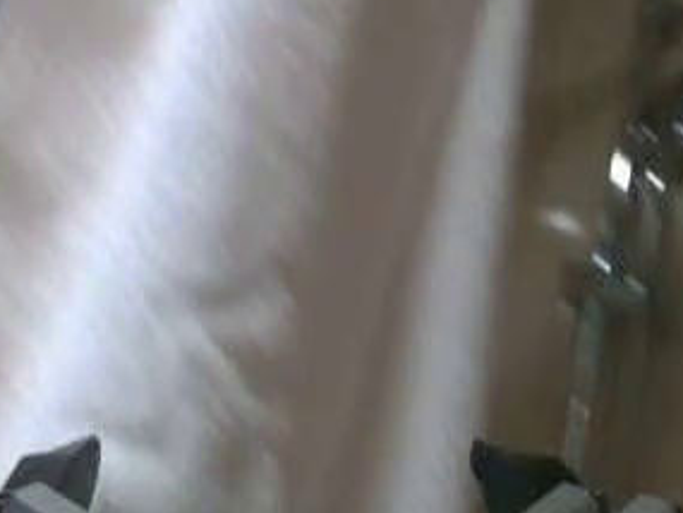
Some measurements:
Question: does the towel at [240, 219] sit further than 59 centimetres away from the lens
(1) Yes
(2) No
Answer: (2) No

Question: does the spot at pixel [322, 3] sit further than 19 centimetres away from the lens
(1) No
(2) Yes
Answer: (2) Yes

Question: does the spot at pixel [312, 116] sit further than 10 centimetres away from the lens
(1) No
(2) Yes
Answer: (2) Yes

